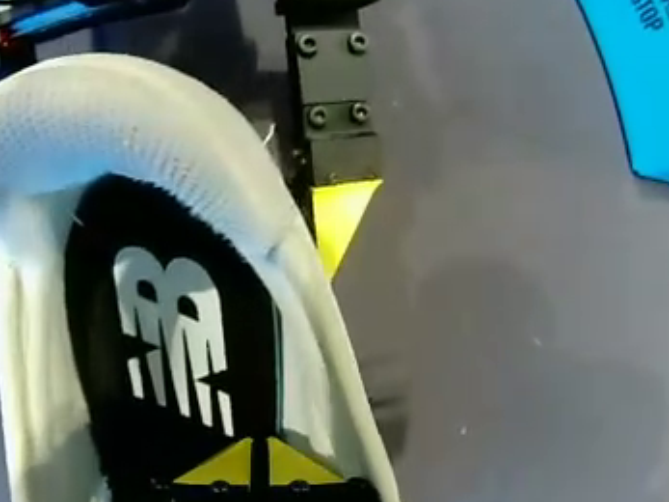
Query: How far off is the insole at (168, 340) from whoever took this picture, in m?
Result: About 0.102 m
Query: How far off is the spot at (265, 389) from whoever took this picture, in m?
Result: About 0.108 m
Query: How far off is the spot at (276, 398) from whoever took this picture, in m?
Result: About 0.108 m
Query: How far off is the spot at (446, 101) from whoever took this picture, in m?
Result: About 0.179 m
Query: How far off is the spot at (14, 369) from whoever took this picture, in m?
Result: About 0.058 m
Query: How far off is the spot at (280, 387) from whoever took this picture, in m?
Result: About 0.106 m
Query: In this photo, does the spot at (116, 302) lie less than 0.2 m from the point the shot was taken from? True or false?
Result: True
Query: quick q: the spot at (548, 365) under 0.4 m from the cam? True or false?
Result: True
